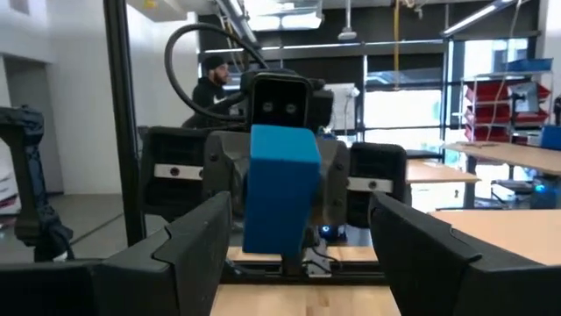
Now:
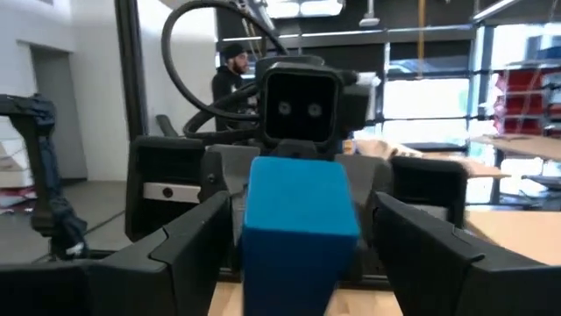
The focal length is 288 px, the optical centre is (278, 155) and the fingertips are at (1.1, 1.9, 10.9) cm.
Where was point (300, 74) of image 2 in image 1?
[280, 80]
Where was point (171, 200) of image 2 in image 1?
[177, 178]
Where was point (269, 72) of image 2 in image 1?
[256, 78]
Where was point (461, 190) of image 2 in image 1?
[403, 167]
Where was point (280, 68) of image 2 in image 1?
[265, 75]
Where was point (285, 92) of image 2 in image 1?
[268, 94]
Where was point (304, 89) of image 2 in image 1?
[283, 92]
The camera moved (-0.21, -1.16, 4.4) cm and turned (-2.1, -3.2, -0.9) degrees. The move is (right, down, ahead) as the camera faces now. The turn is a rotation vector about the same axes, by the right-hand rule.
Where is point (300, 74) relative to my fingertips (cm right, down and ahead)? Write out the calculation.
Same point in image 1: (280, 80)
Lens distortion: small
With the camera's turn undone = (280, 80) rotated by (2.1, 3.2, 0.9) degrees = (297, 69)
Parallax in y = 69 - 74 = -5 px, too small to triangulate
Depth by eye ≈ 17.3 cm
Right of the camera = (x - centre x) · depth / focal length = (300 - 278) · 17.3 / 288 = 1.3 cm
Down from the camera = (y - centre y) · depth / focal length = (74 - 155) · 17.3 / 288 = -4.9 cm
From the fingertips = (right, down, depth) - fingertips = (1.3, -4.9, 17.3) - (1.1, 1.9, 10.9) = (0.2, -6.8, 6.4) cm
If I closed now, would that point be between the fingertips? no
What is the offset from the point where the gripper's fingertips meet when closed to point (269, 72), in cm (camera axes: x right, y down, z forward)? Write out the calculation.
Same point in image 1: (256, 78)
Lens distortion: small
With the camera's turn undone = (256, 78) rotated by (2.1, 3.2, 0.9) degrees = (273, 67)
Parallax in y = 67 - 72 = -5 px, too small to triangulate
Depth by eye ≈ 17.3 cm
Right of the camera = (x - centre x) · depth / focal length = (269 - 278) · 17.3 / 288 = -0.5 cm
Down from the camera = (y - centre y) · depth / focal length = (72 - 155) · 17.3 / 288 = -5.0 cm
From the fingertips = (right, down, depth) - fingertips = (-0.5, -5.0, 17.3) - (1.1, 1.9, 10.9) = (-1.6, -6.9, 6.4) cm
If I closed now, would that point be between the fingertips? no
